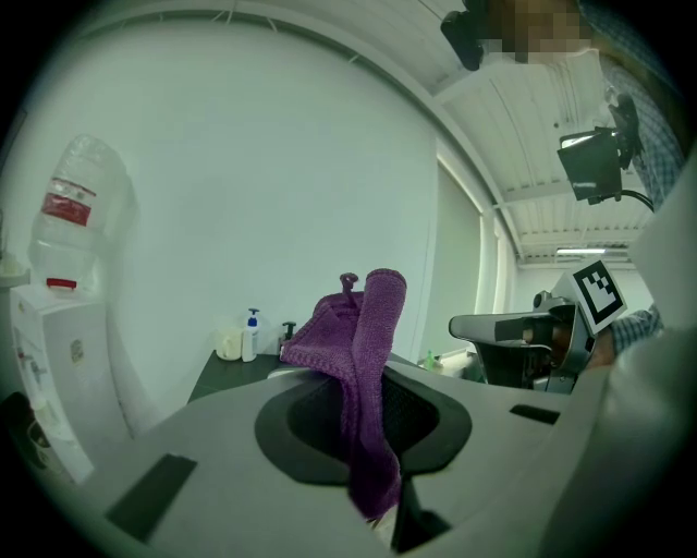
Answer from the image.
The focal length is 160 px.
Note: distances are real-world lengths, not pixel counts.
Based on this photo, what's the distance between the spot at (388, 173) and the spot at (488, 166)? A rough figure will do.
That's roughly 71 in.
Estimate the depth separation of the spot at (494, 237) relative to the spot at (242, 350). A rough figure will do.
Roughly 64 in.
Need the closer of the spot at (210, 302) and the spot at (388, 173) to the camera.
That's the spot at (210, 302).
What distance is there between the spot at (242, 350) and the spot at (475, 214)? A rough figure will do.
Somewhere around 116 in.
Which one is deeper in the image, the spot at (475, 214) or the spot at (264, 184)?
That's the spot at (475, 214).
